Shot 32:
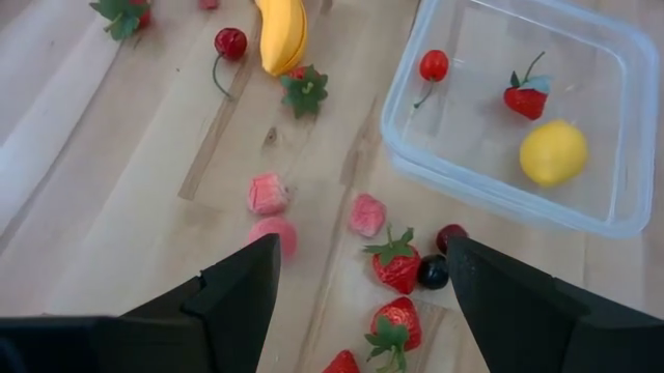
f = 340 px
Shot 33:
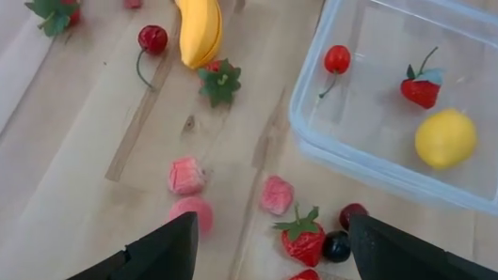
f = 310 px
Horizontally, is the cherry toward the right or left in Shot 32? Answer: Right
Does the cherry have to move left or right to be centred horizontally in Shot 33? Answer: Left
